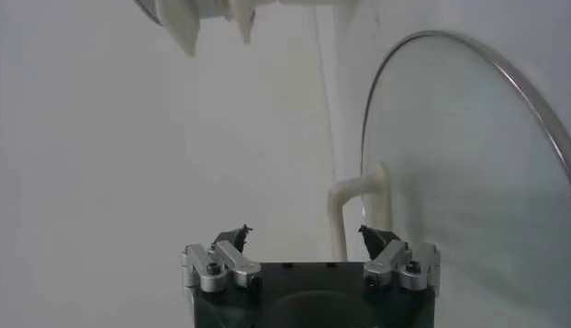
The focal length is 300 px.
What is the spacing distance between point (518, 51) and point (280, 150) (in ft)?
1.500

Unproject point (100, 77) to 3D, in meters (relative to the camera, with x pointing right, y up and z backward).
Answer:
(-0.341, 0.159, -0.555)

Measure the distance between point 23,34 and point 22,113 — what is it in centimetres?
14.5

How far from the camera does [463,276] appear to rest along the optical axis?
0.605 feet

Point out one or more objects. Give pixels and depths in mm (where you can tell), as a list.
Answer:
- handle (361, 189)
- cover (462, 168): 173 mm

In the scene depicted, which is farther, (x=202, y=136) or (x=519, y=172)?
(x=202, y=136)

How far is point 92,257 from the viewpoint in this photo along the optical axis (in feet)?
1.773

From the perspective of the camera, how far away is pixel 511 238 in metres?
0.141

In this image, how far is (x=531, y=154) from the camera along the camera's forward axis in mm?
125

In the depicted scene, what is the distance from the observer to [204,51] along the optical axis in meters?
0.568

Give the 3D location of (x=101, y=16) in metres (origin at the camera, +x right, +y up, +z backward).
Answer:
(-0.343, 0.273, -0.560)

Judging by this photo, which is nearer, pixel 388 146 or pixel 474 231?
pixel 474 231

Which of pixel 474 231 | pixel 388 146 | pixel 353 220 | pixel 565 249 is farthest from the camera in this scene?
pixel 353 220

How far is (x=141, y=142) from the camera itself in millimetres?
555

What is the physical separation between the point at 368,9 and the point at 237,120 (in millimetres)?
329

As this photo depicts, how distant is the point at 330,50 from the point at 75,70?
1.518 feet

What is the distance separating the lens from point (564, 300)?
0.389 ft

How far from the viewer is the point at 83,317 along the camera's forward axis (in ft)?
1.752
